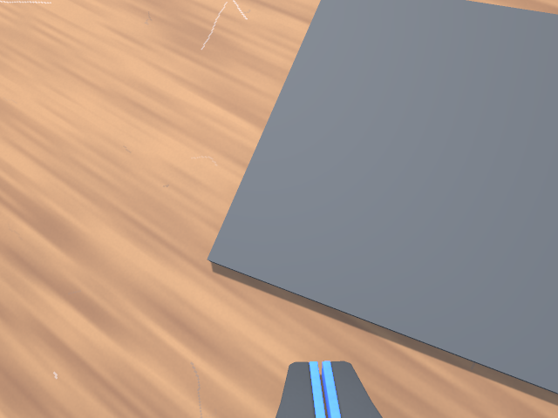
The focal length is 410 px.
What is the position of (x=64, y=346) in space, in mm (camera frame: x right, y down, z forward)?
(-61, 39, 115)

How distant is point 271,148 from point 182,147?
0.030 metres

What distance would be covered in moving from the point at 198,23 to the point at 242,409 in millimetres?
126

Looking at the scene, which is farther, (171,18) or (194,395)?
(171,18)

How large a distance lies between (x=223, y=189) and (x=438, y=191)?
60 mm

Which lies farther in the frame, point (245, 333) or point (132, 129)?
point (132, 129)

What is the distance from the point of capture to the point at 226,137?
0.128 meters

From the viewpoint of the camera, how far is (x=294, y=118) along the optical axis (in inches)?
4.80

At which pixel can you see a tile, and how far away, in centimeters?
(415, 178), 11.0 centimeters

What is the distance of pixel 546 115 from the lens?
4.31 inches

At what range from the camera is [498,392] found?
0.307ft

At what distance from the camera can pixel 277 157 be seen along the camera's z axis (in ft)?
0.390

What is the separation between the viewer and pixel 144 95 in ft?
0.455

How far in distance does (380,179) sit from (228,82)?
61 mm

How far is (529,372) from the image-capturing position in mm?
91

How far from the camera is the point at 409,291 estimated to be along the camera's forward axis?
3.96 inches

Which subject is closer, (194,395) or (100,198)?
(194,395)

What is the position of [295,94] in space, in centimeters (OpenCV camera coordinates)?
(0.5, -3.5, 12.5)
